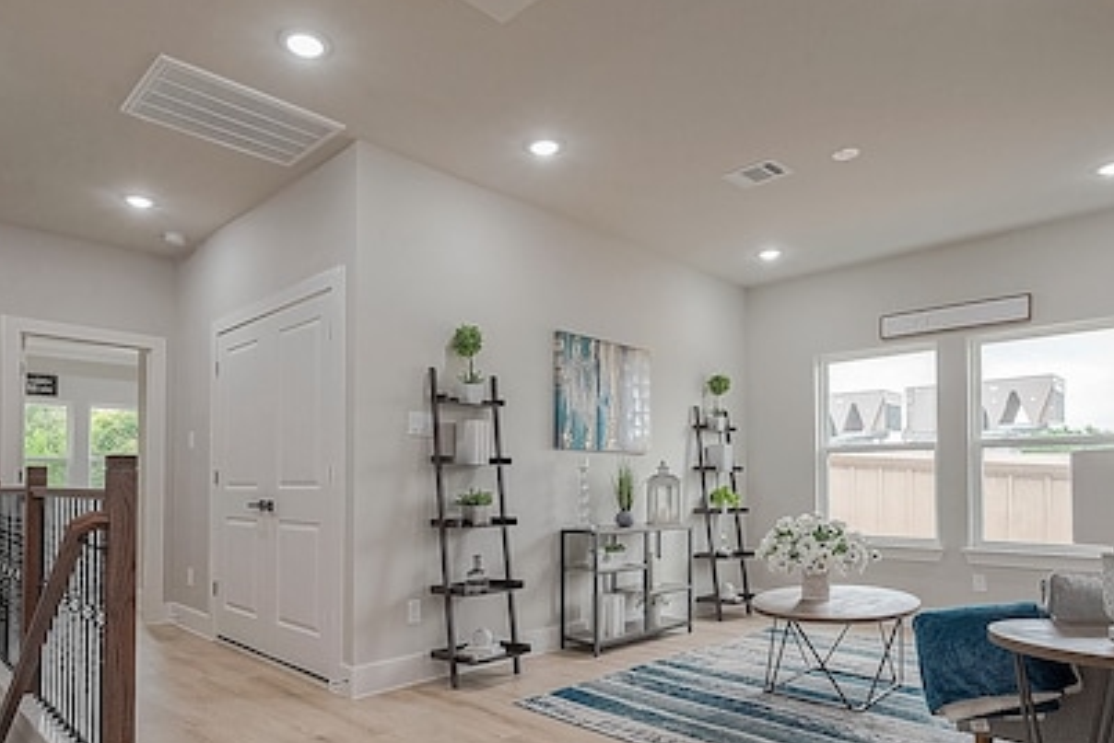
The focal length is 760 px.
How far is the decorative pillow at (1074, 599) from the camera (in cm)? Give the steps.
Endpoints: (1042, 599), (1102, 599)
Physical span ~ 18.9 cm
Span in the image = 1102 - 1042 = 60 px
Distance from the camera = focal length * physical span / span in the image = 760 * 18.9 / 60 = 239.4 cm
